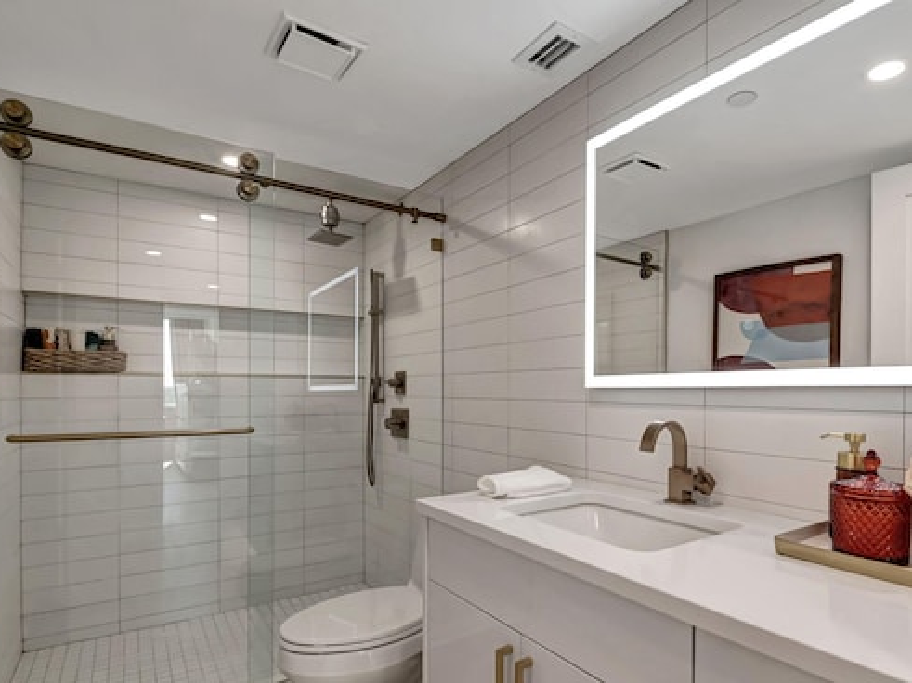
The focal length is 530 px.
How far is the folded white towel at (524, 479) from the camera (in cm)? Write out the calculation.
Edge pixels: (479, 490), (567, 476)
Actual size: about 25.1 cm
Apparent size = sqrt((567 - 479)^2 + (490 - 476)^2) = 89 px
Depth = focal length * actual size / apparent size = 530 * 25.1 / 89 = 149.5 cm
